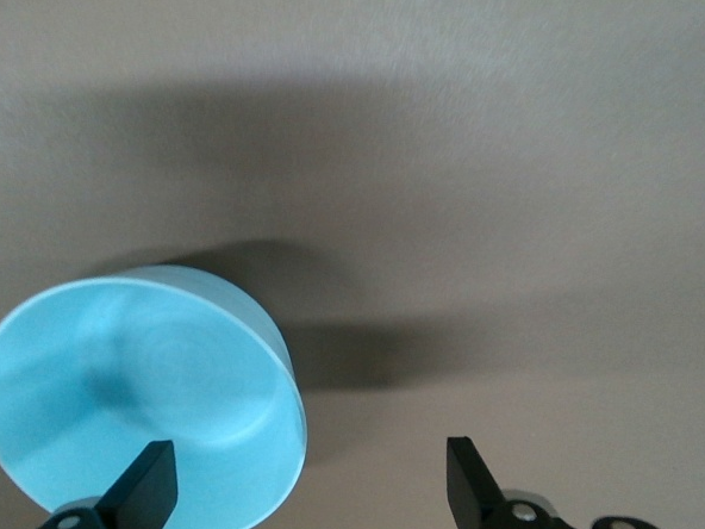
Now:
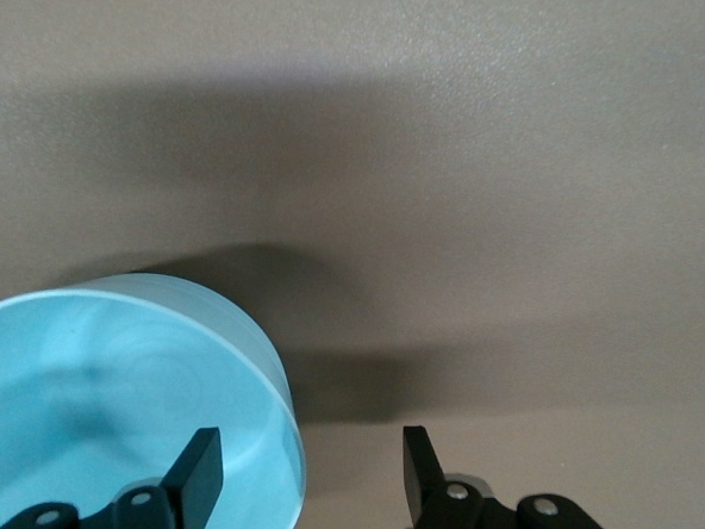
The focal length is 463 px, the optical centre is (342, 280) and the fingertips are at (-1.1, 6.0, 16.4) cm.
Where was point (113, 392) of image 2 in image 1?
[136, 368]
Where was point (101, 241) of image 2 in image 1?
[127, 237]
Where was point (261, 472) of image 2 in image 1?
[266, 441]
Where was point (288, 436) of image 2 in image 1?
[293, 408]
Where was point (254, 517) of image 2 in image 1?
[256, 484]
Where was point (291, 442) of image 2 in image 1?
[295, 413]
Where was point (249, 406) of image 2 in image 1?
[258, 381]
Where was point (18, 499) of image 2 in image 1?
[54, 457]
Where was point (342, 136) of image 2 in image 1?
[342, 137]
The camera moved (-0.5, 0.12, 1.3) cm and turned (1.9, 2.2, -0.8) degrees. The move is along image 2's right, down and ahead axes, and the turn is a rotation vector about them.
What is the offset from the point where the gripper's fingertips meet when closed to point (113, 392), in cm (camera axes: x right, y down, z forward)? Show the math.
Same point in image 1: (136, 368)
Lens distortion: small
Corrected for the turn = (136, 368) rotated by (-1.9, -2.2, 0.8) degrees = (111, 383)
Parallax in y = 383 - 392 = -9 px, too small to triangulate
Estimated depth ≈ 18.6 cm
Right of the camera = (x - centre x) × depth / focal length = (113 - 342) × 18.6 / 463 = -9.2 cm
Down from the camera = (y - centre y) × depth / focal length = (392 - 280) × 18.6 / 463 = 4.5 cm
Offset = (right, down, depth) - fingertips = (-9.2, 4.5, 18.6) - (-1.1, 6.0, 16.4) = (-8.1, -1.5, 2.2) cm
Would closing now pinch that exact spot? no
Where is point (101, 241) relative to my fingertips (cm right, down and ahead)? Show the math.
Same point in image 1: (127, 237)
Lens distortion: small
Corrected for the turn = (127, 237) rotated by (-1.9, -2.2, 0.8) degrees = (106, 249)
Parallax in y = 249 - 241 = 8 px, too small to triangulate
Estimated depth ≈ 16.3 cm
Right of the camera = (x - centre x) × depth / focal length = (101 - 342) × 16.3 / 463 = -8.5 cm
Down from the camera = (y - centre y) × depth / focal length = (241 - 280) × 16.3 / 463 = -1.4 cm
Offset = (right, down, depth) - fingertips = (-8.5, -1.4, 16.3) - (-1.1, 6.0, 16.4) = (-7.4, -7.4, -0.1) cm
Would closing now pinch that exact spot? no
